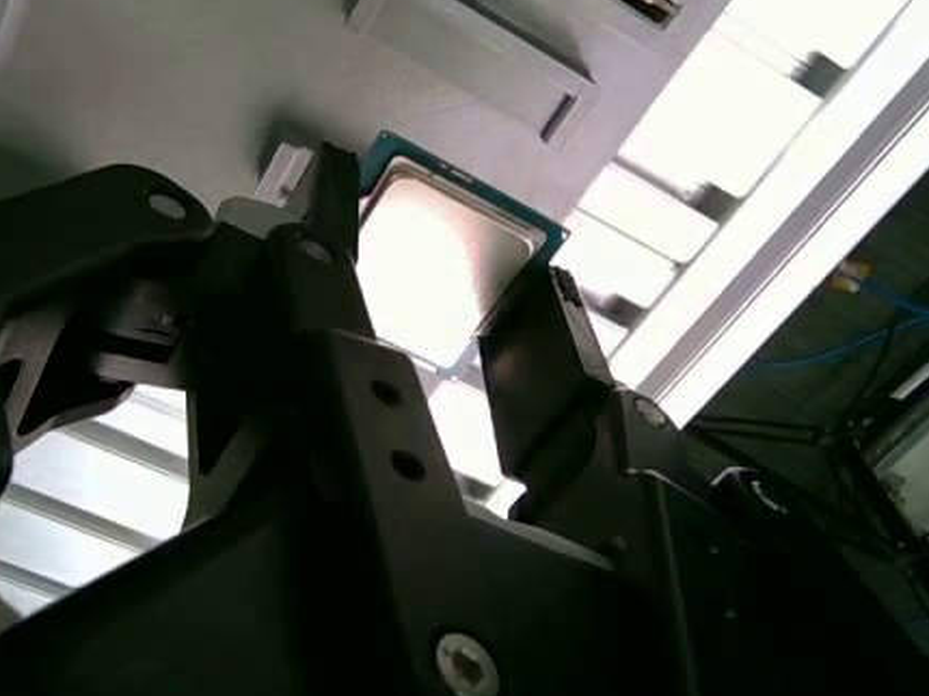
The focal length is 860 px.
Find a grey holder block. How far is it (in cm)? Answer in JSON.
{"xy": [402, 9], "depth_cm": 18.8}
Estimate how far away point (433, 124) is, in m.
0.211
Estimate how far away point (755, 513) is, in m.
0.106
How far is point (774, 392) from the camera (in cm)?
131.8
